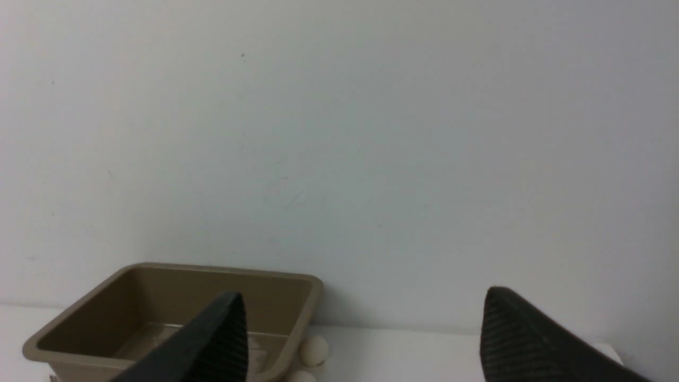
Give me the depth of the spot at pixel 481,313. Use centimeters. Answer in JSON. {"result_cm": 71}
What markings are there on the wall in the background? A few small specks and faint scuffs
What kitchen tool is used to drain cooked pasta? A colander
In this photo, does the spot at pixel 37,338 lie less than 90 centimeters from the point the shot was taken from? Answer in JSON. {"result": true}
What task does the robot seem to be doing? It seems to be moving small items into or out of an open container.
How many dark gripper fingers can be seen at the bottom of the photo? Two
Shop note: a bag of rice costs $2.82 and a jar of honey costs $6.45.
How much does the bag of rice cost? The bag of rice costs $2.82.
